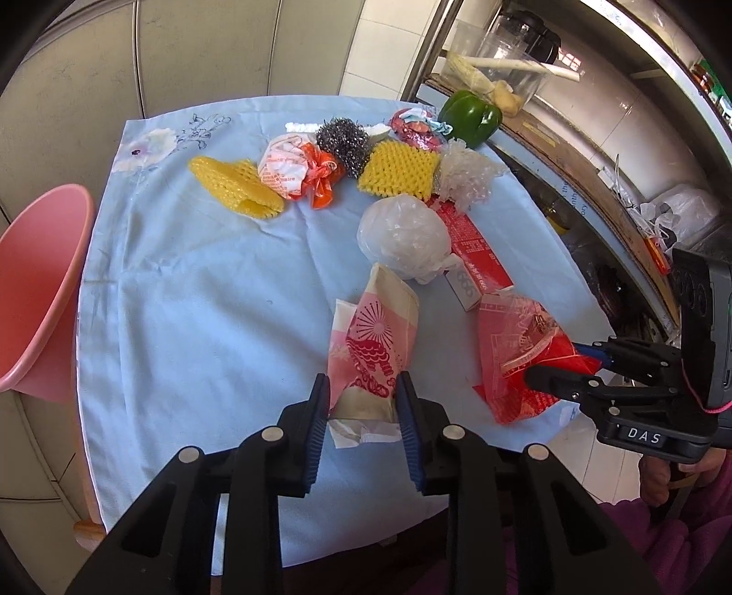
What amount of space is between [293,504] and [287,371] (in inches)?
2.92

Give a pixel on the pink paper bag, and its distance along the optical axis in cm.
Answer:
[375, 348], 13.1 cm

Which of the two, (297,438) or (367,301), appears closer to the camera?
(297,438)

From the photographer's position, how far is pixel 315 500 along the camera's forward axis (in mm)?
120

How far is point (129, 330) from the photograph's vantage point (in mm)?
131

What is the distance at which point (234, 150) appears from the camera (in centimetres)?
22.7

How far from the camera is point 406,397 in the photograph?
10.2 centimetres

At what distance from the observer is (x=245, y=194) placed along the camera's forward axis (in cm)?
16.5

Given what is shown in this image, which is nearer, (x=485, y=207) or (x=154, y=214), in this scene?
(x=154, y=214)

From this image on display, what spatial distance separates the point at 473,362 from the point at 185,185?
0.275 m

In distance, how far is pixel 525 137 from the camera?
15.24 inches

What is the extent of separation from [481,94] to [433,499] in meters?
0.676

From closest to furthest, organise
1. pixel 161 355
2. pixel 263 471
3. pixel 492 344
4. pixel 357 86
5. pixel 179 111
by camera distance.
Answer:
pixel 263 471
pixel 161 355
pixel 492 344
pixel 179 111
pixel 357 86

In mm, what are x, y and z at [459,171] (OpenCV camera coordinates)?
(68, -99, 178)

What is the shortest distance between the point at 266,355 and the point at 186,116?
1.045 ft

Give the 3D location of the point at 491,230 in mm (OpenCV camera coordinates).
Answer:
(132, -82, 265)

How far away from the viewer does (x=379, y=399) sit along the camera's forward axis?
11.8 cm

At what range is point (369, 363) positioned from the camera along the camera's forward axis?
0.127 m
